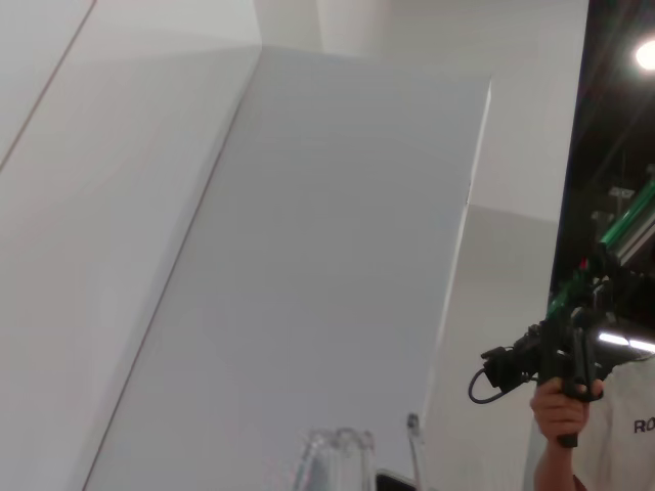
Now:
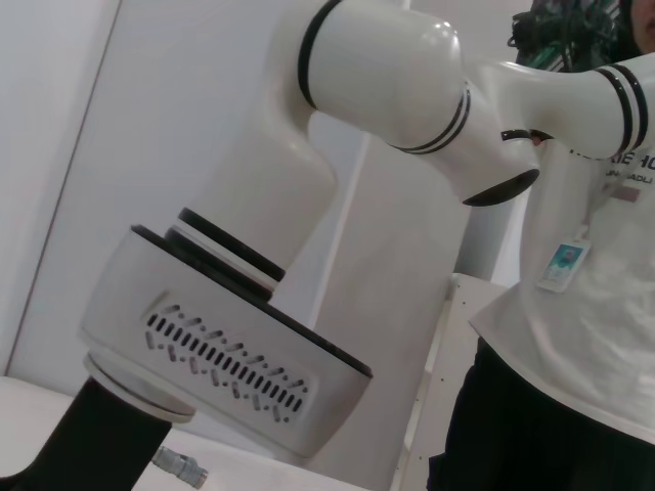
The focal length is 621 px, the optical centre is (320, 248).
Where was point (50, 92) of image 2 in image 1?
[88, 375]
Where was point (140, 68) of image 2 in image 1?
[183, 343]
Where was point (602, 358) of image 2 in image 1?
out of view
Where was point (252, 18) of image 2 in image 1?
[298, 290]
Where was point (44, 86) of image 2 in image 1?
[83, 369]
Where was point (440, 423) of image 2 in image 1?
out of view
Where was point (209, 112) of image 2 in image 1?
[252, 386]
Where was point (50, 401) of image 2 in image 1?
out of view
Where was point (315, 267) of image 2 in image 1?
out of view
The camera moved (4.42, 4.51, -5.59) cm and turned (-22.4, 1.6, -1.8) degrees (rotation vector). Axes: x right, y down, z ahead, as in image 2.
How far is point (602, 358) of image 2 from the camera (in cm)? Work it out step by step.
In image 1: out of view, so can't triangulate
Depth ≈ 99.2 cm
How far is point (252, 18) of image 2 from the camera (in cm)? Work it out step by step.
In image 1: (298, 290)
Lens distortion: small
Corrected for the turn = (298, 290) rotated by (22.4, -1.6, 1.8) degrees = (281, 39)
Shift in x = 281 − 252 = 29 px
Pixels from centre = 281 − 320 = -39 px
Depth = (focal length × move right − pixels from centre × move ahead) / shift = (621 × 4.42 − (-39) × (-5.59)) / 29 = (2744.82 − 218.01) / 29 = 2526.81 / 29 = 87.1 cm
